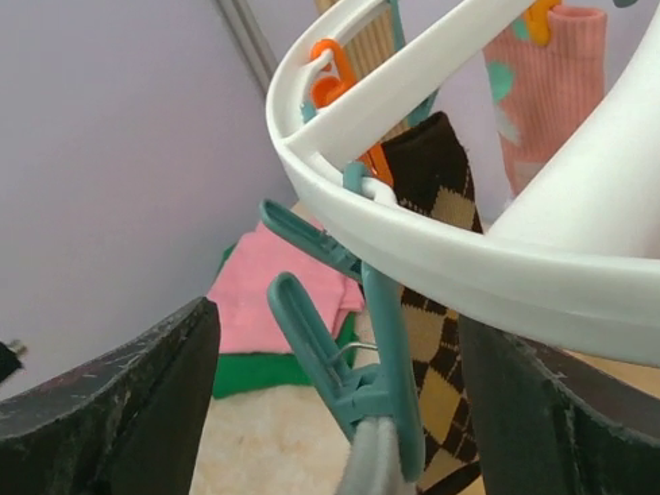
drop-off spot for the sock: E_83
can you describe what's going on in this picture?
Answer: a round white hanger with clips is in front of the camera, with a few socks and other cloth items around it. the dark gripper fingers are at the bottom corners, on either side of one of the clips. there's a plain pale wall behind it all.
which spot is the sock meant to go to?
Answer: the sock should go to E_83.
Check whether the pink sock near column 551, row 76 lies at a greater depth than the spot at column 566, row 227. (Y/N)
Answer: Y
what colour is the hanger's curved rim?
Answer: the rim is white.
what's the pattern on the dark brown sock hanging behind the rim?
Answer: tan checks or diamonds
